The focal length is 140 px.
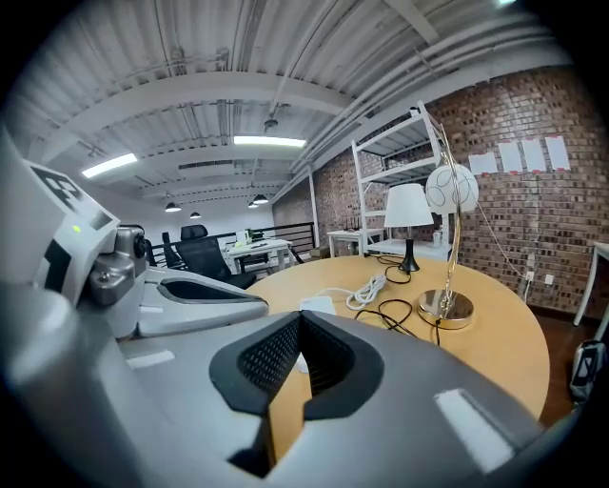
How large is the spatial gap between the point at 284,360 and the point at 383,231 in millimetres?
2391

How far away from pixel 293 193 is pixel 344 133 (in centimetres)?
281.1

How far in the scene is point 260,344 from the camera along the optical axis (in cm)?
6.0

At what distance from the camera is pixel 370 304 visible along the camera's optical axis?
14.41 inches

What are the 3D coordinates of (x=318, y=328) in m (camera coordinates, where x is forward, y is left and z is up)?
(0.082, -0.009, -0.055)

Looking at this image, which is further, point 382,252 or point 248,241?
point 248,241

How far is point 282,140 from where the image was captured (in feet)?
6.61

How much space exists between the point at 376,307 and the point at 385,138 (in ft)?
5.81

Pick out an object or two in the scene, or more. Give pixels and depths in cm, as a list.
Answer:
- strip (318,305): 36.0 cm

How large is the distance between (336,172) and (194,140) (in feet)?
9.80

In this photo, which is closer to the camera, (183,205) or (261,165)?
(261,165)

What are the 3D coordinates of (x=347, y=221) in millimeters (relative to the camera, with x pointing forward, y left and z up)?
(2797, -882, 389)

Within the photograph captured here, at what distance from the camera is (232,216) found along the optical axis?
198.59 inches

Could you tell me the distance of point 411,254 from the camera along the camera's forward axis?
53.8cm

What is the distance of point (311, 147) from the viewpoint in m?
2.77

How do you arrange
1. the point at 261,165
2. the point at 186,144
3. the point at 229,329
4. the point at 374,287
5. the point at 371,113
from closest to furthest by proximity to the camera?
the point at 229,329 < the point at 374,287 < the point at 371,113 < the point at 186,144 < the point at 261,165

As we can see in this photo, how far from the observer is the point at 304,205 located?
426.5cm

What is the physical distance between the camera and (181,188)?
3460 millimetres
